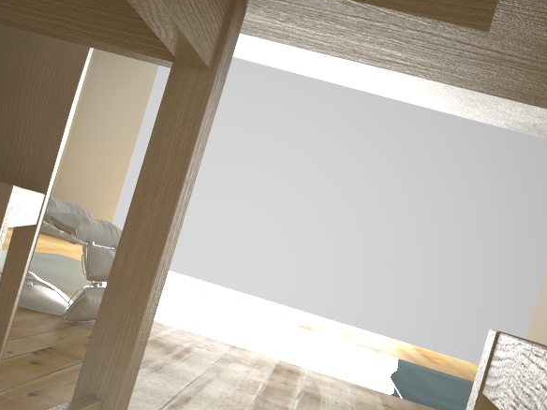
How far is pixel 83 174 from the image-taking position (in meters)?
9.15

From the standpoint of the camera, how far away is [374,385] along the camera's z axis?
400cm

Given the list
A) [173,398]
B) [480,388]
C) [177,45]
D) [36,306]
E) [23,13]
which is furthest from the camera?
[36,306]

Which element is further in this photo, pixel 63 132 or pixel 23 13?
pixel 63 132

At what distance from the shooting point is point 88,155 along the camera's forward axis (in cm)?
917

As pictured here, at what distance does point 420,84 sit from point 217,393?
19.9 ft

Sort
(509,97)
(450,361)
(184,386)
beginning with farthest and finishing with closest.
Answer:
1. (450,361)
2. (184,386)
3. (509,97)

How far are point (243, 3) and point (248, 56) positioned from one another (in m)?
8.09

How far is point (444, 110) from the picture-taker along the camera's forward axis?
29.2 feet

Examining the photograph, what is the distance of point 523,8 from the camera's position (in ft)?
2.51

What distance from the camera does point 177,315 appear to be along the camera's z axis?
4450mm

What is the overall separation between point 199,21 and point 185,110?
128mm

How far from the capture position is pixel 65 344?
2.56 metres

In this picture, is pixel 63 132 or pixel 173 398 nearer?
pixel 63 132

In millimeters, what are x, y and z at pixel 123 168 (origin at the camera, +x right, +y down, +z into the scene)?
(-1667, -399, 9130)

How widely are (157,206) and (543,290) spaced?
8.36 metres

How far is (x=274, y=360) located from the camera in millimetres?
3773

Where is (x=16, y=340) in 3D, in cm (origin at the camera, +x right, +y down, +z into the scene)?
(-75, 40, 237)

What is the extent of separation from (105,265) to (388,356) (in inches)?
140

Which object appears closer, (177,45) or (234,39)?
(177,45)

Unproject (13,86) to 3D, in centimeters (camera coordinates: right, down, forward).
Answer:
(-40, -18, 126)

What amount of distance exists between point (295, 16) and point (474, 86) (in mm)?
250

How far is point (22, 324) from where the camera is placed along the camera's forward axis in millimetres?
2677
